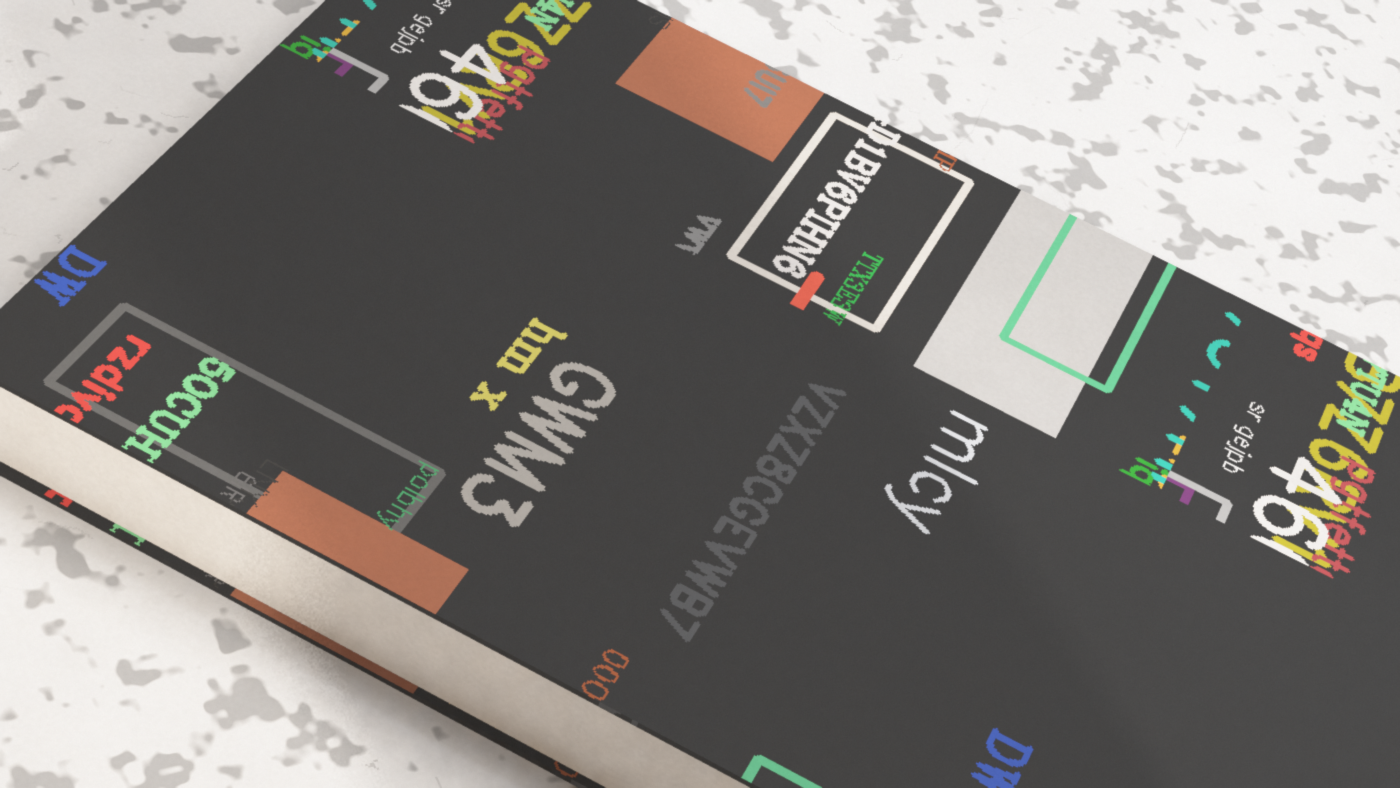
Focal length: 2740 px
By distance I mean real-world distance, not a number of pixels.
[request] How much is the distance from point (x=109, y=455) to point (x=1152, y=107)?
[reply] 22.2 cm.
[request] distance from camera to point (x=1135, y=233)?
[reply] 47.9 cm.
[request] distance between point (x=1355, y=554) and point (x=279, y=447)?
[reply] 16.0 cm.
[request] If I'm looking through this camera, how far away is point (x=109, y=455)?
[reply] 36.9 cm.
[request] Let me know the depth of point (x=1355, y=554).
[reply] 40.9 cm.
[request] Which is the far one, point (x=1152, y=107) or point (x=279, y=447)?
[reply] Point (x=1152, y=107).
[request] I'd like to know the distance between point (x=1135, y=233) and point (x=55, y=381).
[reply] 19.8 cm.
